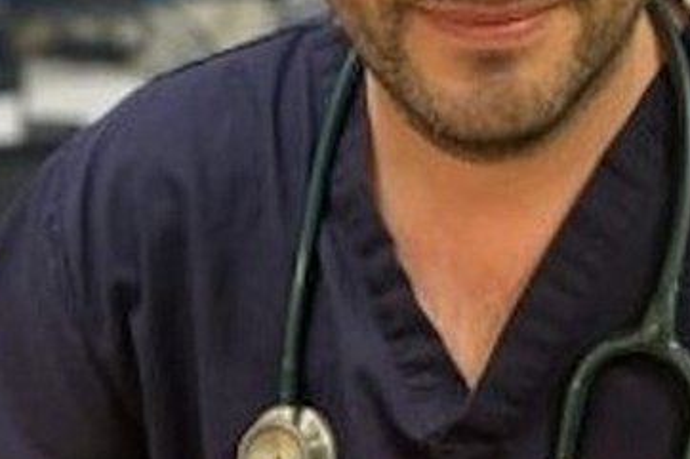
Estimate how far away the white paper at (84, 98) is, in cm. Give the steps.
Opposite edges: (24, 72), (144, 82)
Physical size: about 12.4 cm
Size in the image = sqrt((144 - 24)^2 + (82 - 72)^2) = 120 px
Focal length: about 1630 px
Distance from the camera = focal length * physical size / size in the image = 1630 * 12.4 / 120 = 168.4 cm
